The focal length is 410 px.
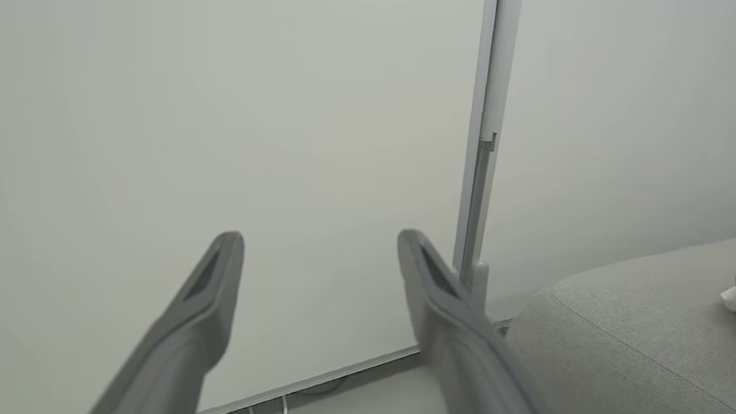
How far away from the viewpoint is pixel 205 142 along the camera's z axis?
1.755 ft

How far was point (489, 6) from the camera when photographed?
2.254ft

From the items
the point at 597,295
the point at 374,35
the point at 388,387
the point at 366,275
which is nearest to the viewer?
the point at 597,295

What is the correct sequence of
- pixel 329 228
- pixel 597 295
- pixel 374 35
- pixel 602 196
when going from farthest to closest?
pixel 602 196, pixel 329 228, pixel 374 35, pixel 597 295

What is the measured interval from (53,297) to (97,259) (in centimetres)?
7.5

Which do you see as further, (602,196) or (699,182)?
(699,182)

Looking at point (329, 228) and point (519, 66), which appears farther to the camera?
point (519, 66)

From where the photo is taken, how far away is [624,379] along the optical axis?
17.81 inches

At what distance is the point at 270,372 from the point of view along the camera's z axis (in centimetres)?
69.8

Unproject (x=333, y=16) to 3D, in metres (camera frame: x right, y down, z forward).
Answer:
(-0.048, -0.264, 0.568)

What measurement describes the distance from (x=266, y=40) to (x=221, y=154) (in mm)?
164

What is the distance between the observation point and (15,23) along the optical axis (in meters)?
0.40

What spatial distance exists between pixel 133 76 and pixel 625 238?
115.1 cm

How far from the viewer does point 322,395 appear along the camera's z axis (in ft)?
2.66

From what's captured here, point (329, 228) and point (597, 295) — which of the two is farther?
point (329, 228)

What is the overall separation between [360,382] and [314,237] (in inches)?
15.01

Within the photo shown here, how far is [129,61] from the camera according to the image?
1.526 ft

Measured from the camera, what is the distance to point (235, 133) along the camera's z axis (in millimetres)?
551

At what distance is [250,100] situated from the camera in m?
0.55

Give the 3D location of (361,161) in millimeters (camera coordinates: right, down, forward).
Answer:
(-11, -73, 659)

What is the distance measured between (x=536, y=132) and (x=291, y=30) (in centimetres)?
51.7

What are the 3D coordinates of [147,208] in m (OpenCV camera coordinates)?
(-0.293, 0.002, 0.522)

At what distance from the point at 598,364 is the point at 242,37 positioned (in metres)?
0.58
